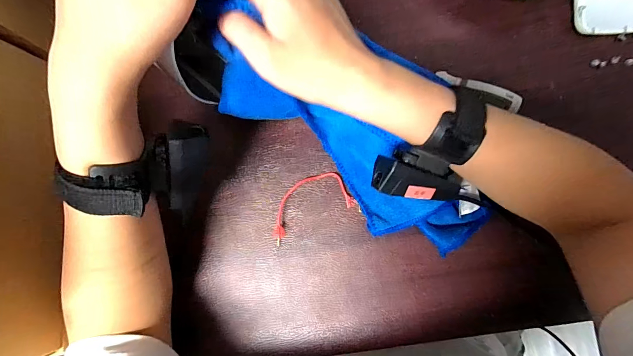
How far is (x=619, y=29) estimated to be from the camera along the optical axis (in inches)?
12.68

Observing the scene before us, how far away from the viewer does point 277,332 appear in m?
0.318

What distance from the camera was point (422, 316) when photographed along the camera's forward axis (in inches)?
11.99

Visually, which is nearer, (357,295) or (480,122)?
(480,122)

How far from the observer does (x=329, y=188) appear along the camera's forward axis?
1.097ft

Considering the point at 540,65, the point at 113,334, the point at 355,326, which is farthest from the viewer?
the point at 540,65

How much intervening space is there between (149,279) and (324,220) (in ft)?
0.553

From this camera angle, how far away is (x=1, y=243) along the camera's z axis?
234 mm

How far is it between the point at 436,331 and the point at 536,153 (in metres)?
0.188

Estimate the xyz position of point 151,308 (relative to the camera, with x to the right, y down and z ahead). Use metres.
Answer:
(-0.136, 0.107, 0.256)

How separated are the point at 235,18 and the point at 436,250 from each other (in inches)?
10.81

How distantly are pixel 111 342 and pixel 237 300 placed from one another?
0.114 m

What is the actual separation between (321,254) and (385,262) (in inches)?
2.64

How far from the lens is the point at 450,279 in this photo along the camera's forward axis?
310mm

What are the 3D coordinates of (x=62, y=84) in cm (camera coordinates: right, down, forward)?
(-14.4, -5.3, 17.7)

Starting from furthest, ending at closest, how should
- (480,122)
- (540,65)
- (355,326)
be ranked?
(540,65) > (355,326) > (480,122)

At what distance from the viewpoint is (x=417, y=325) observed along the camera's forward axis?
304 millimetres

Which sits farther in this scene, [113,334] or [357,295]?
[357,295]

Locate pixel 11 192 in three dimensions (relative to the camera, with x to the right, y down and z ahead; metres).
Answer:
(-0.241, 0.012, 0.246)

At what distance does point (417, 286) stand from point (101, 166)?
0.290 meters

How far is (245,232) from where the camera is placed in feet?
1.106

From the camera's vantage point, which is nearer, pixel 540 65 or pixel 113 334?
pixel 113 334

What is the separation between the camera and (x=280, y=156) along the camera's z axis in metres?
0.347
